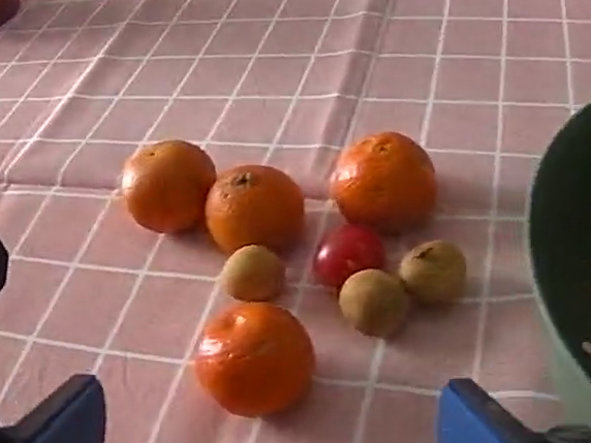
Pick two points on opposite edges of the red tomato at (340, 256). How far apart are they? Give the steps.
Physical size: about 3.1 cm
Edge pixels: (313, 270), (381, 237)
Size in the image = sqrt((381 - 313)^2 + (270 - 237)^2) = 76 px
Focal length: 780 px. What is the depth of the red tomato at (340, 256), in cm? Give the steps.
Distance = focal length * physical size / size in the image = 780 * 3.1 / 76 = 31.8 cm
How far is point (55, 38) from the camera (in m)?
0.555
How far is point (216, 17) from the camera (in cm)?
52.6
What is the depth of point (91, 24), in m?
0.560
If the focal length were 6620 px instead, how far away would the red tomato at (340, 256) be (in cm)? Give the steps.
Distance = focal length * physical size / size in the image = 6620 * 3.1 / 76 = 270.0 cm
